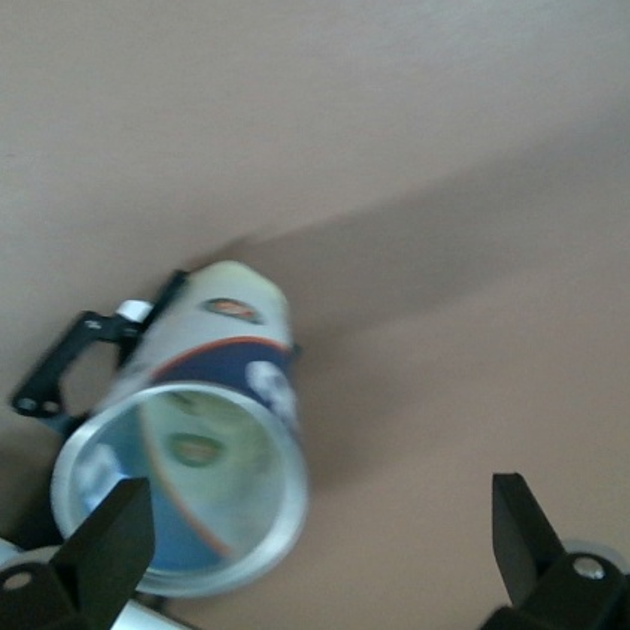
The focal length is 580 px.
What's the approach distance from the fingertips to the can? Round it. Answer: 3 cm from the fingertips.
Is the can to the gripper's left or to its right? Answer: left
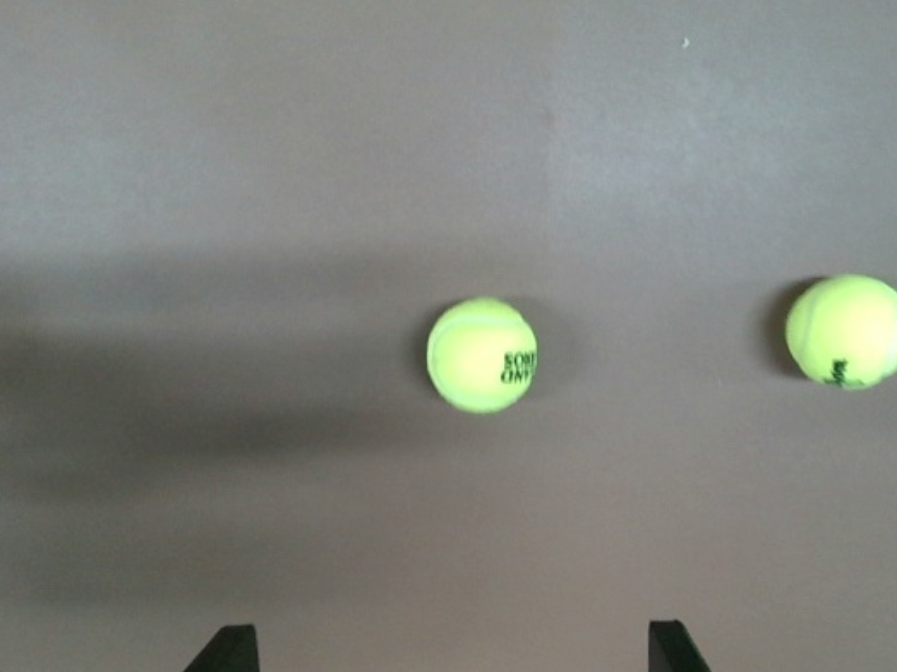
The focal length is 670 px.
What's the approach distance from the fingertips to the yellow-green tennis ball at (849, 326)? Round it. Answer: 22 cm from the fingertips.
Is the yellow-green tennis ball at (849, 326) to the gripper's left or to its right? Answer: right
